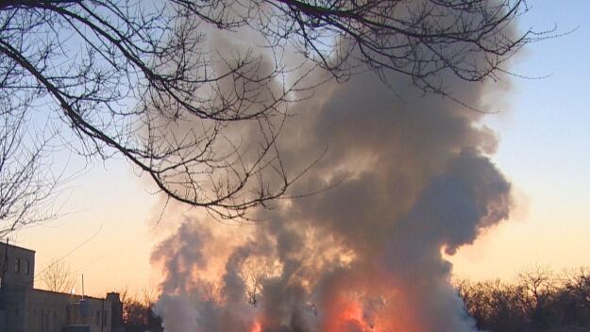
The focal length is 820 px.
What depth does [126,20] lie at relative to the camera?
21.1 ft

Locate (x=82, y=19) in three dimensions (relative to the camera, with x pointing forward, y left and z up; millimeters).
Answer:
(6291, 1625, 1123)

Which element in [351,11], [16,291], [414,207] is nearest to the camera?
[351,11]

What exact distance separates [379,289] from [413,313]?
3.10 metres

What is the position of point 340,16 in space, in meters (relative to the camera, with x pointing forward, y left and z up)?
(5.92, -0.32, 1.07)

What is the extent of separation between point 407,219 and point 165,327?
21343 mm

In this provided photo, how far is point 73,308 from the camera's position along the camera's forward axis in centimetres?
5706

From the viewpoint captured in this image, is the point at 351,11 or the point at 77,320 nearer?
the point at 351,11

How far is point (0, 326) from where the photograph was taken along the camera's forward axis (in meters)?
48.2

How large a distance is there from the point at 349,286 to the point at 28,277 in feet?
89.4

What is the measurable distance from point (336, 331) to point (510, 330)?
22.5m

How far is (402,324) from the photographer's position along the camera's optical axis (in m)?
61.9

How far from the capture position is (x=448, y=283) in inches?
2468

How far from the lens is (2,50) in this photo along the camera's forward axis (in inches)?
252

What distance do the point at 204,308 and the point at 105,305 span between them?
7.86 meters

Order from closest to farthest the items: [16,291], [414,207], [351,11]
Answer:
1. [351,11]
2. [16,291]
3. [414,207]

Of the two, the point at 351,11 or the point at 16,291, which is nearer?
the point at 351,11

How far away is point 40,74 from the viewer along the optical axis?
6558 mm

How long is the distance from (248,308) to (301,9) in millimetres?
61675

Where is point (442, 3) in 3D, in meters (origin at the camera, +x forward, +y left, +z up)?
(5.76, -1.02, 1.13)

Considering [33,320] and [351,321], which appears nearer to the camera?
[33,320]

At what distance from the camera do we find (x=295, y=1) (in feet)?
19.5

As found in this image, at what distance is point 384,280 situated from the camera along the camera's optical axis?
201ft
